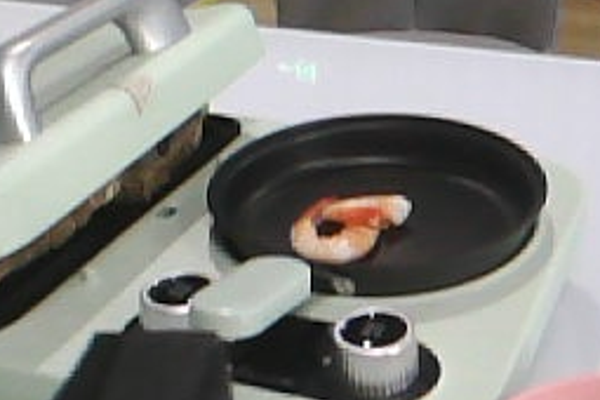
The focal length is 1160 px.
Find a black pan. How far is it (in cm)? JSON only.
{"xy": [478, 187], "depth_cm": 60.1}
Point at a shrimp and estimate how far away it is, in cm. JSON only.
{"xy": [356, 222], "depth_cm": 54.2}
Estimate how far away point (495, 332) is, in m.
0.48
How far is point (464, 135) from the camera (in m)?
0.62
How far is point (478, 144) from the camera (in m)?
0.61
